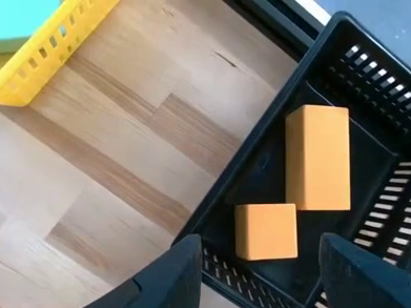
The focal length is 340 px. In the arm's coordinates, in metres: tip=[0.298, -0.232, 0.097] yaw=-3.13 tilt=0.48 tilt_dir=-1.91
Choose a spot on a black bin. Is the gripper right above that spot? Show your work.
Black bin: at (384, 158)
Where the gripper would land: (220, 235)
Gap right in the image: about 0.116 m
Gap up in the image: about 0.053 m
Image right, in the arm's axes = (cos(yaw), sin(yaw)) = (cos(-3.13), sin(-3.13)) = (-1.000, -0.012)
Image up, in the arm's axes = (-sin(yaw), cos(yaw)) = (0.012, -1.000)
Move = gap right * image right + gap up * image up = 0.116 * (-1.000, -0.012) + 0.053 * (0.012, -1.000) = (-0.115, -0.054) m
Target = tip + move = (0.298, -0.232) + (-0.115, -0.054) = (0.183, -0.286) m
Distance to move = sqrt((-0.115)^2 + (-0.054)^2) = 0.127 m
Lined up (within 0.02 m)? 0.127 >= 0.02, so no
